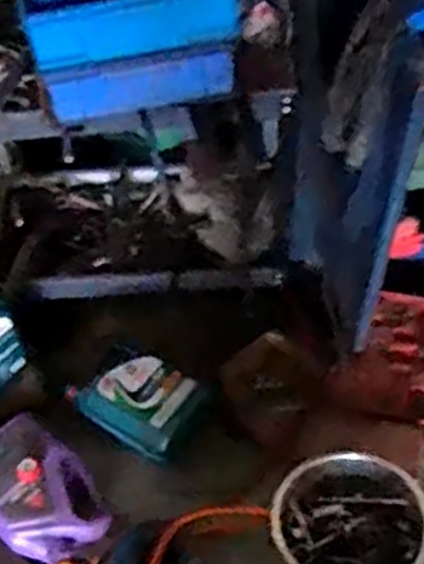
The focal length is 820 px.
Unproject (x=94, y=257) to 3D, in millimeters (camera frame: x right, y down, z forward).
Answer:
(-264, -51, 1877)

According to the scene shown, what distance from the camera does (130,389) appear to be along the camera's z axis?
1.576 metres

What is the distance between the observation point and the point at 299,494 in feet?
4.758

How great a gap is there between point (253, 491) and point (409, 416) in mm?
348

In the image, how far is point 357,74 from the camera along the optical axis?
127.7 cm

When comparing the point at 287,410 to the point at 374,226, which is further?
the point at 287,410

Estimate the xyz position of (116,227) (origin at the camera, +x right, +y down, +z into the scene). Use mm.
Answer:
(-218, -118, 1907)

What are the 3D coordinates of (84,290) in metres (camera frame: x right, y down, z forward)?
(-0.272, 0.021, 1.769)

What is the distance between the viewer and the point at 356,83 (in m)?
1.278

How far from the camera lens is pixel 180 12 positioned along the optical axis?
127.0cm

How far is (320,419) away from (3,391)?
2.224ft

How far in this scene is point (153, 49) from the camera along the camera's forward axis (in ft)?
4.245

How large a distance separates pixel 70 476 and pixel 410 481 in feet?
2.028

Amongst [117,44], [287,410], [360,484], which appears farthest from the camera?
[287,410]

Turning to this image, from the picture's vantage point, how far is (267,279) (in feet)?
5.998

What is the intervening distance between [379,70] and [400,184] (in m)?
0.165

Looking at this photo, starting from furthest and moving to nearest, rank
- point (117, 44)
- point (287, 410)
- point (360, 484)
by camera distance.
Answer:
point (287, 410) → point (360, 484) → point (117, 44)

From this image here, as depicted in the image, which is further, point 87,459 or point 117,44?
point 87,459

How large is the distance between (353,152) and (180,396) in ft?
1.782

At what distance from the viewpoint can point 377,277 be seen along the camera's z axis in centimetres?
140.6

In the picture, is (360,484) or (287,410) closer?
(360,484)

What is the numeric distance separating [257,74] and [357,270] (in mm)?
473

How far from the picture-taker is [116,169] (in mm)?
1962
